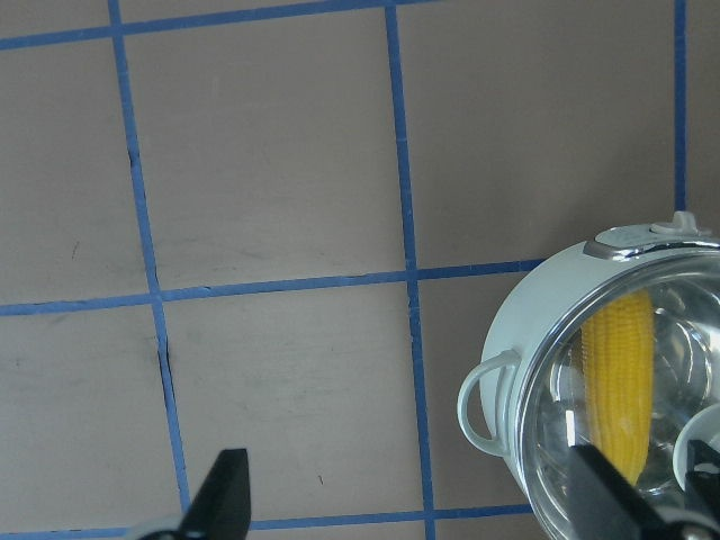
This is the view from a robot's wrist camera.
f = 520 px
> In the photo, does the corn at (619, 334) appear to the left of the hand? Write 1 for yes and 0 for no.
0
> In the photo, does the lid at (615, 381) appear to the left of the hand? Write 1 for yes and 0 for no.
0
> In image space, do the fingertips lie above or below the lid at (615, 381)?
below
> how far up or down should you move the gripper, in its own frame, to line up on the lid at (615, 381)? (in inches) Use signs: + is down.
1.9
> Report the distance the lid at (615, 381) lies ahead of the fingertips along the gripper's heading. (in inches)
8.8
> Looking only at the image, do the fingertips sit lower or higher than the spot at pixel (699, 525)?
higher
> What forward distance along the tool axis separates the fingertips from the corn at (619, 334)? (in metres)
0.221
